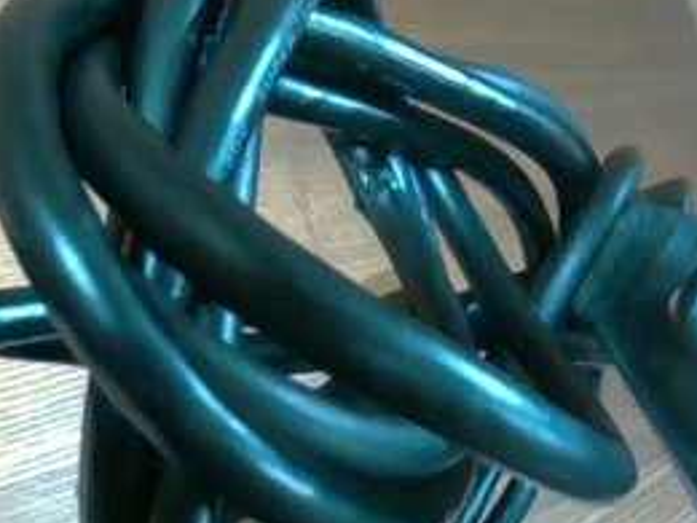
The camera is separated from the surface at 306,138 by 42.9 centimetres.
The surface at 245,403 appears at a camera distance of 6.0 centimetres.
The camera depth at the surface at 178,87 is 7.0 centimetres.
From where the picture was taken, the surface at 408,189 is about 11.9 centimetres away.
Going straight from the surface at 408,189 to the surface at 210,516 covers 6.2 centimetres.
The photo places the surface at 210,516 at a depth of 6.8 centimetres.
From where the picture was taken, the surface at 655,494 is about 51.8 centimetres away.
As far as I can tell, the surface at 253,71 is 7.2 centimetres from the camera.
